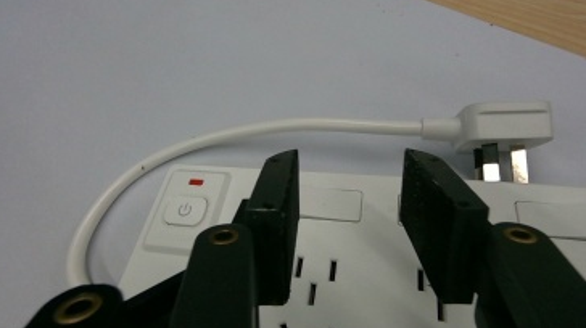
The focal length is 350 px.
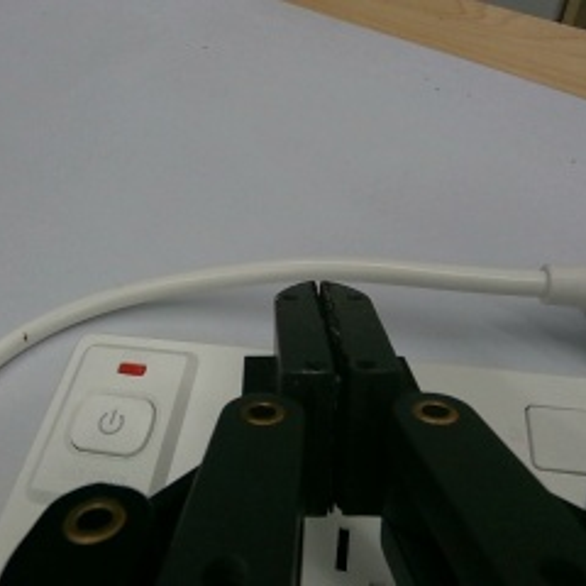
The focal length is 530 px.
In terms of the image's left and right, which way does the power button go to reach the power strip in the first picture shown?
right

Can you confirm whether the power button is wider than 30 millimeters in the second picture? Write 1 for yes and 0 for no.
0

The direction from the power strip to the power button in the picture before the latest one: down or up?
up

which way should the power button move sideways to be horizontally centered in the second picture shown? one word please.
right

